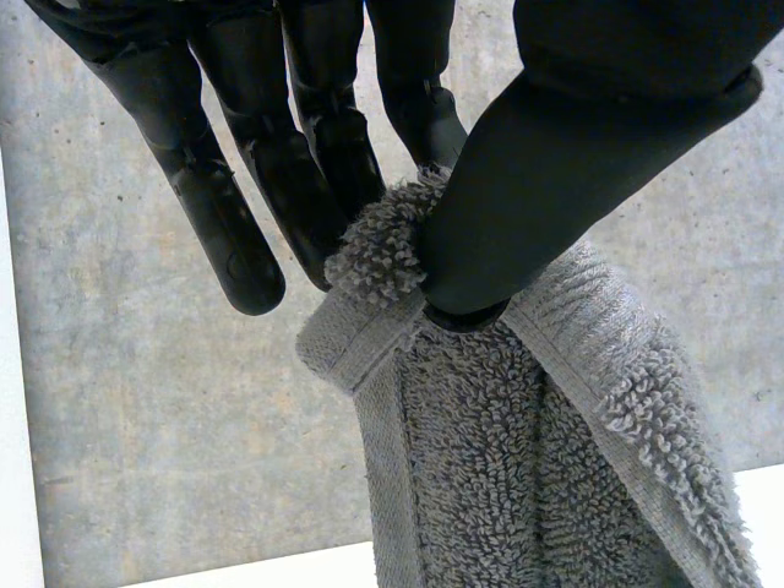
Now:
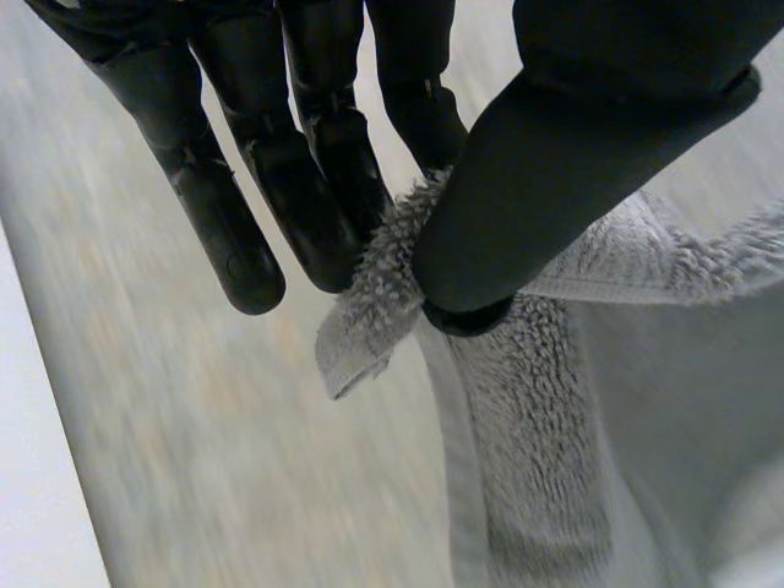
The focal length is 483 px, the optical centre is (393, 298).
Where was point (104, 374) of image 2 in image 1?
[59, 185]
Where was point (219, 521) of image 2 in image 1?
[134, 346]
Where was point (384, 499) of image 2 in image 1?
[282, 371]
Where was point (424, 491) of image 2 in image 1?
[317, 376]
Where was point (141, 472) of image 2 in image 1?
[73, 284]
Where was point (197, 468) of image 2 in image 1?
[126, 296]
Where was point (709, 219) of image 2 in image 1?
[633, 234]
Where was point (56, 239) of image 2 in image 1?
[39, 37]
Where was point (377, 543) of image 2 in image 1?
[265, 404]
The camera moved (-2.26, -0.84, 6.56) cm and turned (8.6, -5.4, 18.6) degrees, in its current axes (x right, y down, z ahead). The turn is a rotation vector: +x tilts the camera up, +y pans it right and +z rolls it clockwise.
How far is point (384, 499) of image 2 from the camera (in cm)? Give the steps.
In image 1: (282, 371)
Lens distortion: small
With the camera's turn undone = (282, 371) rotated by (-8.6, 5.4, -18.6) degrees = (366, 470)
Disparity in y = 470 - 499 = -29 px
Pixels from centre = 470 - 298 = 172 px
Depth = (focal length · move down - pixels from centre · move ahead) / disparity = (483 · (-0.84) - 172 · 6.56) / (-29) = (-405.72 - 1128.32) / (-29) = -1534.04 / (-29) = 52.9 cm
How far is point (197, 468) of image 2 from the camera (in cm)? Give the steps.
In image 1: (126, 296)
Lens distortion: small
With the camera's turn undone = (126, 296) rotated by (-8.6, 5.4, -18.6) degrees = (201, 443)
Disparity in y = 443 - 468 = -25 px
Pixels from centre = 443 - 298 = 145 px
Depth = (focal length · move down - pixels from centre · move ahead) / disparity = (483 · (-0.84) - 145 · 6.56) / (-25) = (-405.72 - 951.2) / (-25) = -1356.92 / (-25) = 54.3 cm
